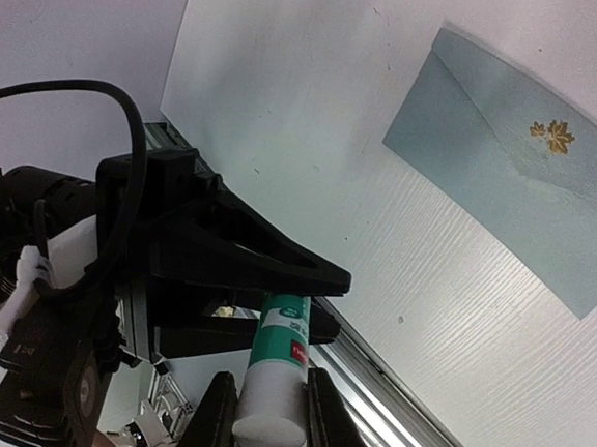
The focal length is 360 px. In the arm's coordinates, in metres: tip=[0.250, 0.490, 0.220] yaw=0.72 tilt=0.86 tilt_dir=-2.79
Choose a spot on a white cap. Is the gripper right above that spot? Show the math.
White cap: at (273, 418)
Where the gripper would land: (271, 387)
Gap right in the image ~ 0.013 m
Gap up in the image ~ 0.004 m
Image right, in the arm's axes = (cos(yaw), sin(yaw)) = (cos(0.72), sin(0.72)) = (0.752, 0.659)
Image up, in the arm's axes = (-sin(yaw), cos(yaw)) = (-0.659, 0.752)
Move = gap right * image right + gap up * image up = 0.013 * (0.752, 0.659) + 0.004 * (-0.659, 0.752) = (0.007, 0.012) m
Goal = tip + move = (0.250, 0.490) + (0.007, 0.012) = (0.257, 0.502) m
Distance to move = sqrt(0.007**2 + 0.012**2) = 0.014 m
Lined up (within 0.02 m)? 0.014 < 0.02, so yes
